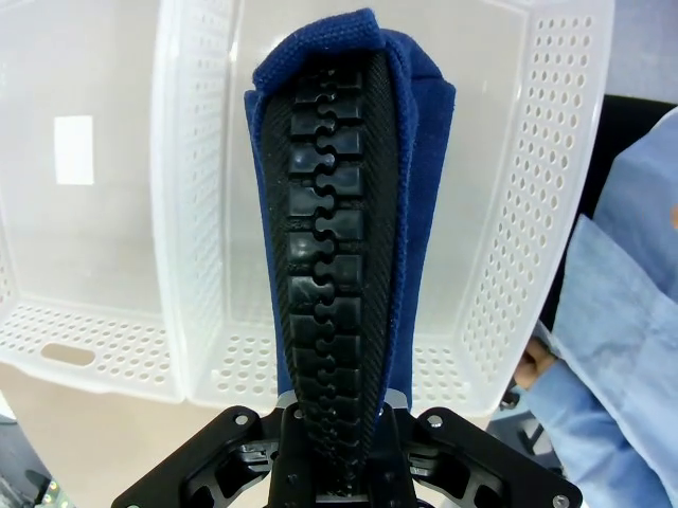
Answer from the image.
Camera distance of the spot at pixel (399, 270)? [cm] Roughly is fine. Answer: 7 cm, roughly.
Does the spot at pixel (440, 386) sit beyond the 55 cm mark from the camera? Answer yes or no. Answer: no
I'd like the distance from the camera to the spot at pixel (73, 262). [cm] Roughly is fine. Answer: Roughly 26 cm from the viewpoint.
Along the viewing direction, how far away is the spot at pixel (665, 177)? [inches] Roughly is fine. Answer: I'd say 9 in.
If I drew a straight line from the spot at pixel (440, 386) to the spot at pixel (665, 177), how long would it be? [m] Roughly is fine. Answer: About 0.26 m.
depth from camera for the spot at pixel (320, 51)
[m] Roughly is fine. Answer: About 0.06 m from the camera.
